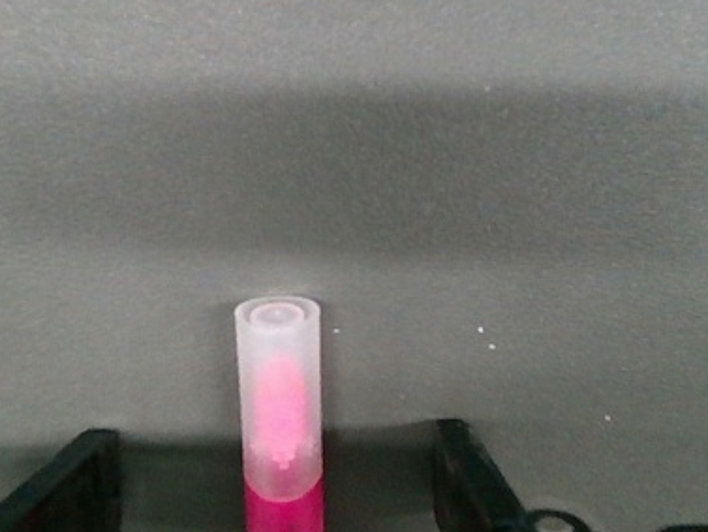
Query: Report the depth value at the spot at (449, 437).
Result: The camera is 147 mm from the spot at (449, 437).
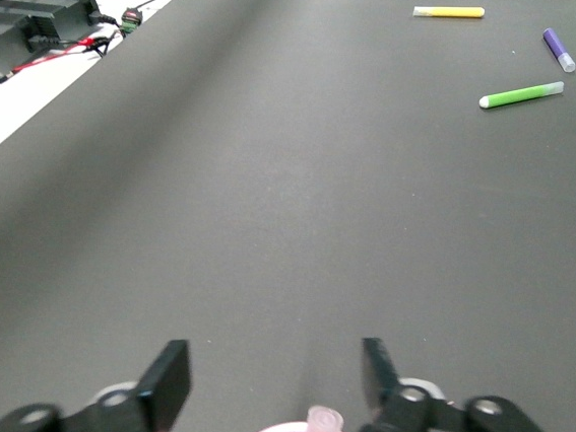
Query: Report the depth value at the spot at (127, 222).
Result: The camera is 409 mm from the spot at (127, 222).
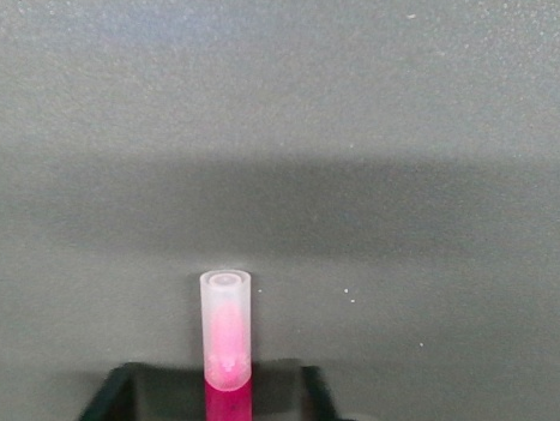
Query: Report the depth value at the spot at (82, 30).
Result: The camera is 124 mm from the spot at (82, 30).
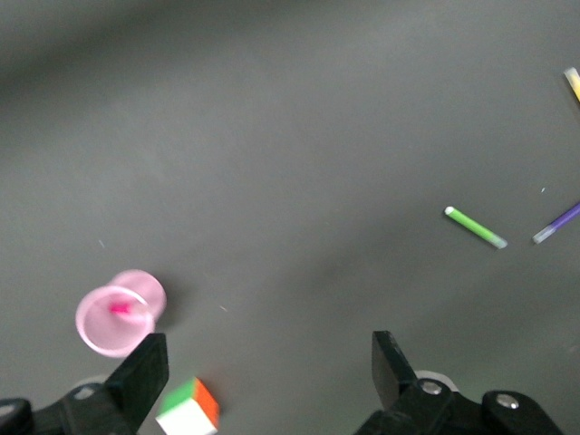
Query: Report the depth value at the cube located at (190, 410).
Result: The camera is 510 mm from the cube located at (190, 410).
